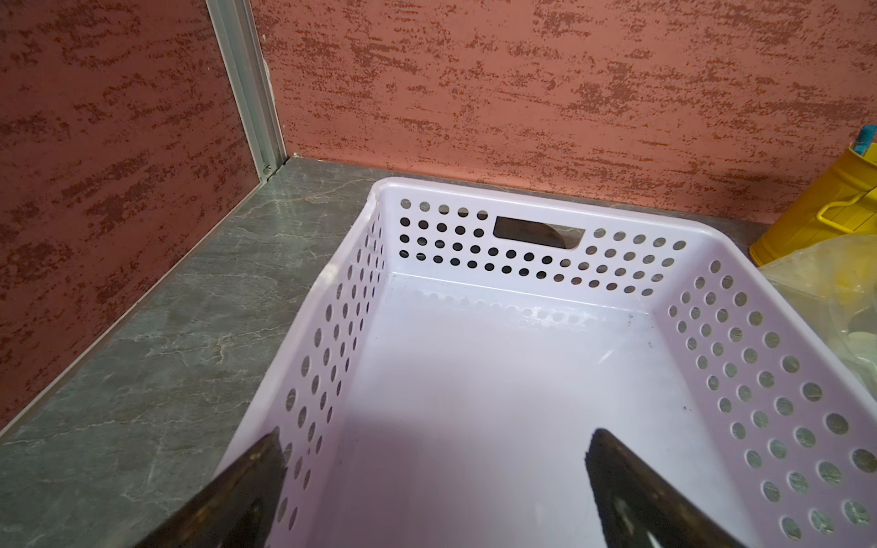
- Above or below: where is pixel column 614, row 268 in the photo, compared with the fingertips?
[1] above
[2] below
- [1] above
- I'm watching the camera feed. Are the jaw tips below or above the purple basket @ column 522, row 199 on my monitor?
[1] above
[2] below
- [2] below
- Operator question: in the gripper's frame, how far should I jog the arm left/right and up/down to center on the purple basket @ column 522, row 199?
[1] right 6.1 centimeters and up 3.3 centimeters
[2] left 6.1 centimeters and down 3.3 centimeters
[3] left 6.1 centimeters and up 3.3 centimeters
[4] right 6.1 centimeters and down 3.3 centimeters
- [1] right 6.1 centimeters and up 3.3 centimeters
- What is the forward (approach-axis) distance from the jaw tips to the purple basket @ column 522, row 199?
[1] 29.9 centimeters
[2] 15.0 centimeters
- [2] 15.0 centimeters
